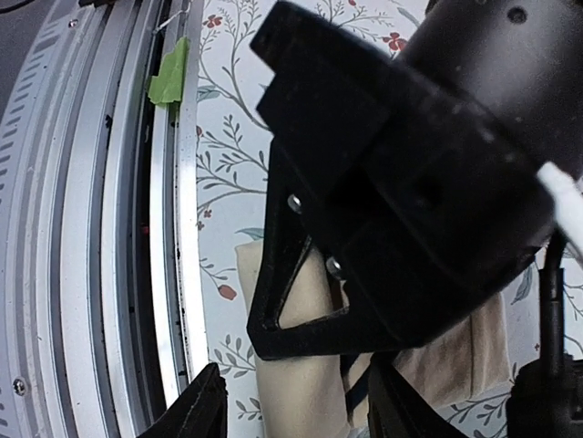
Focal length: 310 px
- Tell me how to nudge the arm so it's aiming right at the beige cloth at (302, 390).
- right 0.2 centimetres; down 1.1 centimetres
